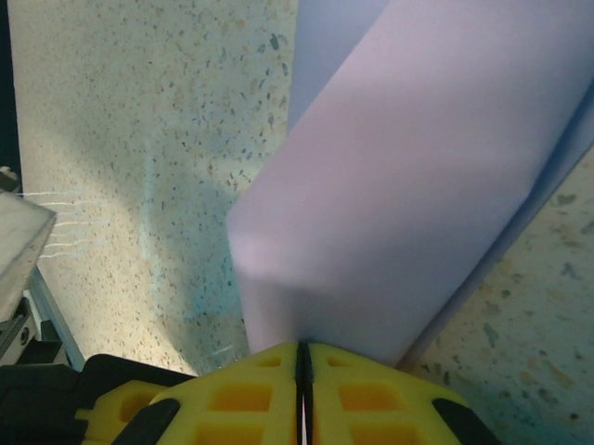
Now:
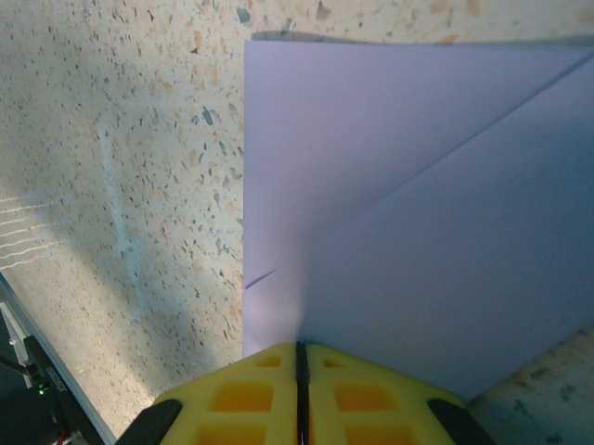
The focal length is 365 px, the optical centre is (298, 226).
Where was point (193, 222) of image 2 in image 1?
[242, 150]
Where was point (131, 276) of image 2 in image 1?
[167, 226]
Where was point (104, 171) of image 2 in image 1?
[161, 121]
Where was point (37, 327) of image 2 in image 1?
[57, 310]
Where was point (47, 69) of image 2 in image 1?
[126, 37]
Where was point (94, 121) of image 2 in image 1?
[160, 75]
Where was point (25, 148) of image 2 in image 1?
[87, 120]
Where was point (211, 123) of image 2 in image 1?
[275, 47]
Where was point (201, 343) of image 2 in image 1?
[229, 281]
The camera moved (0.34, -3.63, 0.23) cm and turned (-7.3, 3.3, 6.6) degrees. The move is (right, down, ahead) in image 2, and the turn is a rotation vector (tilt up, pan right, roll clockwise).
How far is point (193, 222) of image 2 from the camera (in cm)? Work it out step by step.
Match in image 1: (242, 150)
Lens distortion: small
With the camera's turn undone = (242, 150) rotated by (7.3, -3.3, -6.6) degrees = (206, 107)
Parallax in y = 107 - 222 = -115 px
Pixels from centre = 107 - 226 = -119 px
Depth = (focal length * move down - pixels from centre * move ahead) / parallax = (365 * (-3.63) - (-119) * 0.23) / (-115) = (-1324.95 - (-27.37)) / (-115) = -1297.58 / (-115) = 11.3 cm
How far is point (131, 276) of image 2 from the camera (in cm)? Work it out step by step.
Match in image 1: (167, 226)
Lens distortion: small
With the camera's turn undone = (167, 226) rotated by (7.3, -3.3, -6.6) degrees = (140, 196)
Parallax in y = 196 - 276 = -80 px
Pixels from centre = 196 - 226 = -30 px
Depth = (focal length * move down - pixels from centre * move ahead) / parallax = (365 * (-3.63) - (-30) * 0.23) / (-80) = (-1324.95 - (-6.9)) / (-80) = -1318.05 / (-80) = 16.5 cm
